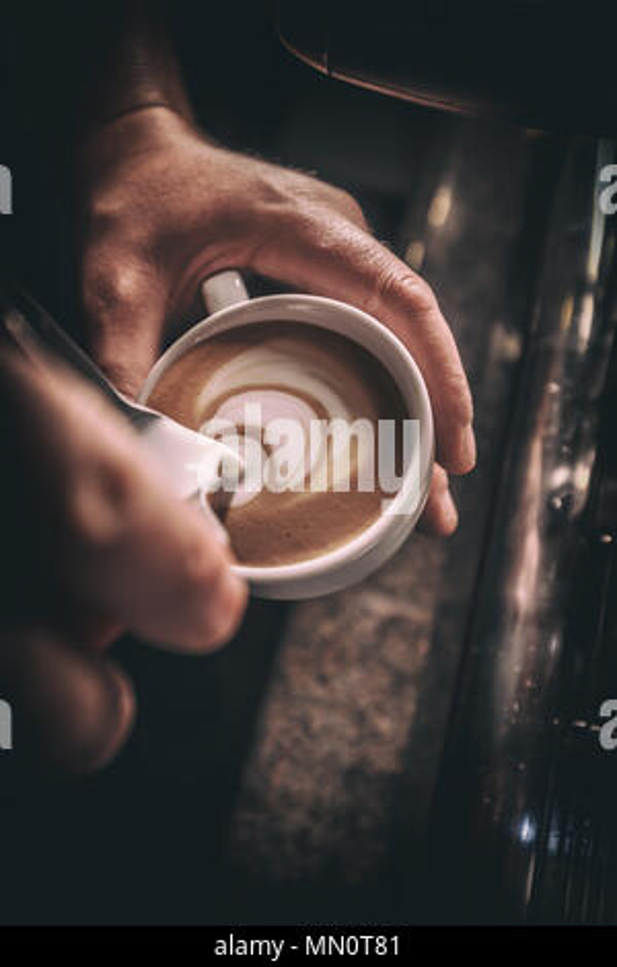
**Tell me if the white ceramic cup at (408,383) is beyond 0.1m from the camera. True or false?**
True.

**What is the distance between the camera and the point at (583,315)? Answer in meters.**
0.314m.

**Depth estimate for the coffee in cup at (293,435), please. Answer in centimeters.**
25.5cm.

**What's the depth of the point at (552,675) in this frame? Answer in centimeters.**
26.9cm.

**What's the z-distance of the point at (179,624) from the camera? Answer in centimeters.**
17.9cm.

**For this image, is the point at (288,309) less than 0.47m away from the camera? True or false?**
True.

